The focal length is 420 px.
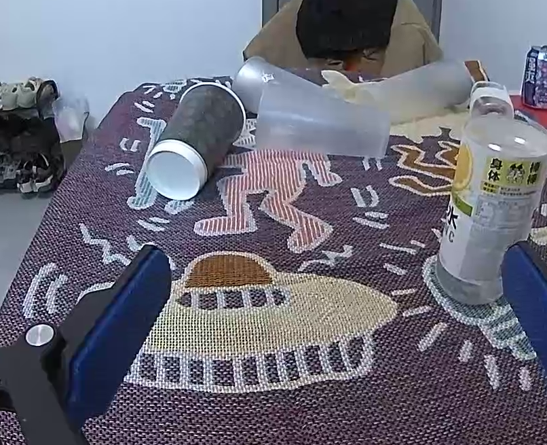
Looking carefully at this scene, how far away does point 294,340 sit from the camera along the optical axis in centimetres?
28.3

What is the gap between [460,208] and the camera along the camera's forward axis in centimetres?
25.9

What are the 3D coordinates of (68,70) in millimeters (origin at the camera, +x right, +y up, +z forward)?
(-1027, 669, 1766)

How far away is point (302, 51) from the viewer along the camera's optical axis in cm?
117.6

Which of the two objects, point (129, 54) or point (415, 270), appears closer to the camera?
point (415, 270)

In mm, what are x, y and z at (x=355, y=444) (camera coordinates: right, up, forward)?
(41, -130, 213)

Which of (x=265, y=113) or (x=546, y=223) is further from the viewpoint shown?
(x=265, y=113)

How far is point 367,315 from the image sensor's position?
0.30m

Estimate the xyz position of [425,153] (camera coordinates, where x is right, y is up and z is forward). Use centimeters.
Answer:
(19.5, 8.5, 50.8)

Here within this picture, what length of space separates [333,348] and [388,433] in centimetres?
7.4

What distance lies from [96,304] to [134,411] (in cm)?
18.0

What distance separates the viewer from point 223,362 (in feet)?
0.88

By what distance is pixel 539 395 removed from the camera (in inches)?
8.55

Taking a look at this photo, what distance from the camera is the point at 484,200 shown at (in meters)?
0.24

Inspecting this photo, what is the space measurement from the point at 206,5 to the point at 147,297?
6.187 feet

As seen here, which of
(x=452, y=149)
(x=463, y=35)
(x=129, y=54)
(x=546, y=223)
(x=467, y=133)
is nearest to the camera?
(x=467, y=133)

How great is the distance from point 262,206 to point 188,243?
8.8 centimetres

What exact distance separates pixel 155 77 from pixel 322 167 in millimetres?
1618

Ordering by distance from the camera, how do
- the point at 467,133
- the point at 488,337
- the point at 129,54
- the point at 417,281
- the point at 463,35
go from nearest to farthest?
the point at 467,133 < the point at 488,337 < the point at 417,281 < the point at 463,35 < the point at 129,54

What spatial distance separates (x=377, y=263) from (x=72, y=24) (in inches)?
75.12

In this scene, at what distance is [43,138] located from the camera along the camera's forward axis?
1.76m

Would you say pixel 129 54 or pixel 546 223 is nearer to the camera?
pixel 546 223

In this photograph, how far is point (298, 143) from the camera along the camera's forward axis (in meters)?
0.50
